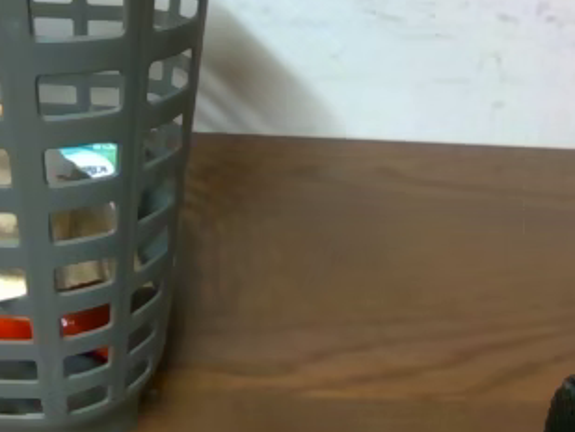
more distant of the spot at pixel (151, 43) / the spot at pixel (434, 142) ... The spot at pixel (434, 142)
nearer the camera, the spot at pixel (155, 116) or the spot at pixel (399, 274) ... The spot at pixel (155, 116)
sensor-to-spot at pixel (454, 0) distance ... 58.3 cm
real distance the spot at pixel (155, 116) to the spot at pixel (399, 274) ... 28.8 cm
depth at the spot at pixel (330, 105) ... 62.5 cm
